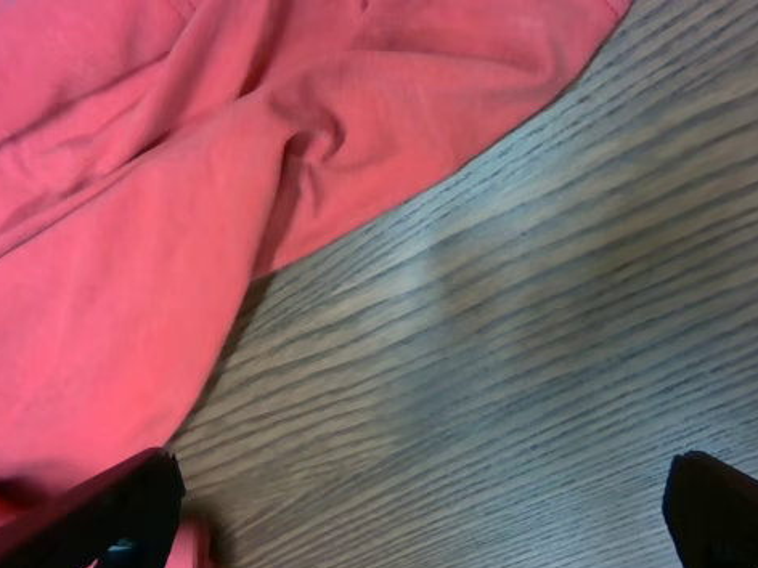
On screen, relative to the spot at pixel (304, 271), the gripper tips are lower.
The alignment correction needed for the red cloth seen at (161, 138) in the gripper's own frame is 4 in to the left and 1 in up.
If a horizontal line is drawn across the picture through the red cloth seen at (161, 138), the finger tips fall below it.
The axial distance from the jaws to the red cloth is 6 in.
